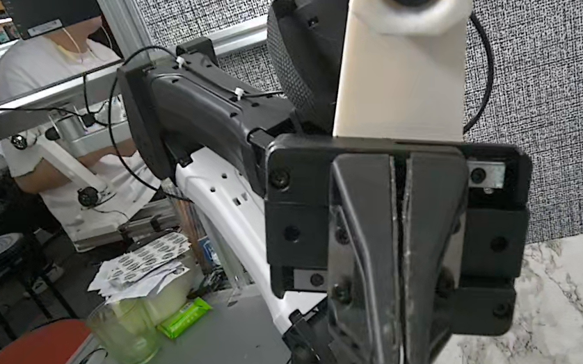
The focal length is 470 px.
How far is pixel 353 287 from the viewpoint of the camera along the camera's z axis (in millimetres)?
147

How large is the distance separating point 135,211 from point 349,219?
143.6 centimetres

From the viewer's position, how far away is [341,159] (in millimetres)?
165

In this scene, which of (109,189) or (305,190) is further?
(109,189)

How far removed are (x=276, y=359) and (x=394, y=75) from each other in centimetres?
60.5

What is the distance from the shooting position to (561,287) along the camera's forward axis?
1.907ft

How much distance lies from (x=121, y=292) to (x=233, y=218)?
462 mm

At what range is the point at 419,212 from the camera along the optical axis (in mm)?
144

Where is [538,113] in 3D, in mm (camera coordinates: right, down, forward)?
(383, -99, 677)

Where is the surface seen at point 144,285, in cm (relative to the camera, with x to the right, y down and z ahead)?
(-24.9, 17.3, 86.1)

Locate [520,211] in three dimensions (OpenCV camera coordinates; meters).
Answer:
(0.088, 0.010, 0.166)

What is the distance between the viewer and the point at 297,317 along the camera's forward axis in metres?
0.471

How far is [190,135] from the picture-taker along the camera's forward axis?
1.494 feet

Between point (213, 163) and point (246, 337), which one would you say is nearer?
point (213, 163)

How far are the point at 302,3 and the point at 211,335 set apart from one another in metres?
0.657

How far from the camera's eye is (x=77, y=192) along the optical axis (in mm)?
1544

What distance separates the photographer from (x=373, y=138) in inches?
6.92

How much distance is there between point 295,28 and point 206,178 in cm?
25.7

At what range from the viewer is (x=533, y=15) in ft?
2.070

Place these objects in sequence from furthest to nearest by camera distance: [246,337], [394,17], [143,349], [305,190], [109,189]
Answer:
[109,189]
[143,349]
[246,337]
[305,190]
[394,17]

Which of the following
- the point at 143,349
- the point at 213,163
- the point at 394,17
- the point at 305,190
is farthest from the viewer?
the point at 143,349

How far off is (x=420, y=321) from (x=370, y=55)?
0.081 m
